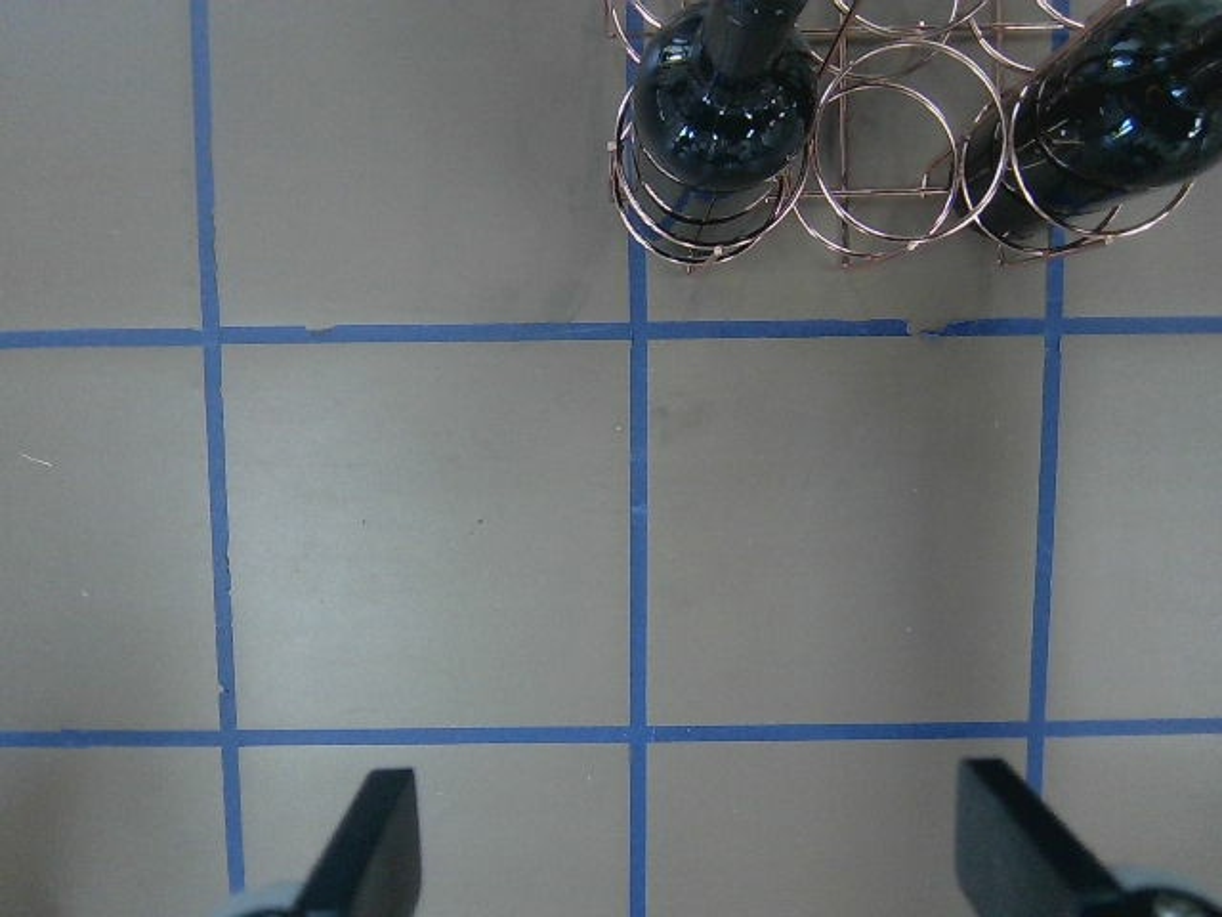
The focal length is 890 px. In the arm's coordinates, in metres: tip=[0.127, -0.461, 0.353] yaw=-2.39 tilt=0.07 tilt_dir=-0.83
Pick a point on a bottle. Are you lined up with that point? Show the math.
Bottle: pixel (722, 90)
Going straight down, the gripper lands at: (637, 534)
Offset right in the image ≈ 0.030 m
Offset up in the image ≈ 0.183 m
Image right, in the arm's axes = (cos(yaw), sin(yaw)) = (cos(-2.39), sin(-2.39)) = (-0.731, -0.683)
Image up, in the arm's axes = (-sin(yaw), cos(yaw)) = (0.683, -0.731)
Move = offset right × image right + offset up × image up = 0.030 × (-0.731, -0.683) + 0.183 × (0.683, -0.731) = (0.103, -0.154) m
New position = tip + move = (0.127, -0.461) + (0.103, -0.154) = (0.230, -0.615) m
Length of the move = √(0.103² + (-0.154)²) = 0.185 m
Lined up (within 0.02 m)? 0.185 ≥ 0.02, so no
